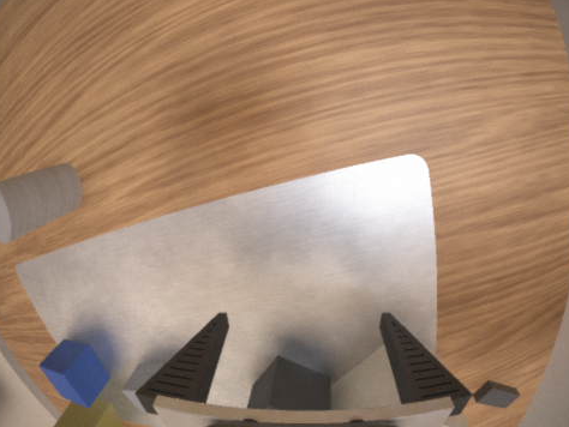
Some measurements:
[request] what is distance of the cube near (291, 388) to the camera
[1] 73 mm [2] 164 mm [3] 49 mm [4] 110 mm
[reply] [2] 164 mm
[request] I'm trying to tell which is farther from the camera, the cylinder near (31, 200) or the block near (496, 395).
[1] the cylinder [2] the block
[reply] [2] the block
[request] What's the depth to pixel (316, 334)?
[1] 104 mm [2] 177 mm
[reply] [2] 177 mm
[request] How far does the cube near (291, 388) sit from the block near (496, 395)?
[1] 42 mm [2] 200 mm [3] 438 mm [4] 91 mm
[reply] [2] 200 mm
